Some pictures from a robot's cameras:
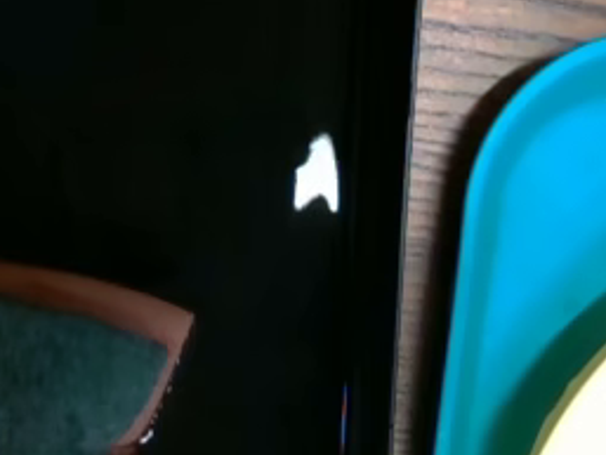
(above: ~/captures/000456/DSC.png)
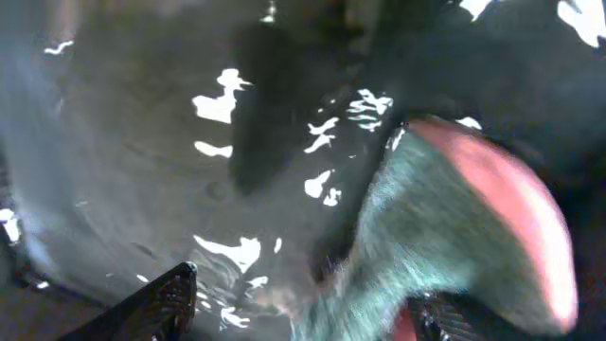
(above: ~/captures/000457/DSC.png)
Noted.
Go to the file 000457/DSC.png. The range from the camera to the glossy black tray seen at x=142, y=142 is 105 millimetres.
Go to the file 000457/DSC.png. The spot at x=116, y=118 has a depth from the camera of 102 millimetres.
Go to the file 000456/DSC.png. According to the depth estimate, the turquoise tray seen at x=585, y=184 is 206 millimetres from the camera.
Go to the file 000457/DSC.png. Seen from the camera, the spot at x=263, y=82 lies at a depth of 84 millimetres.
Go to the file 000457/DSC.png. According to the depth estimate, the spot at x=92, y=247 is 151 millimetres from the camera.
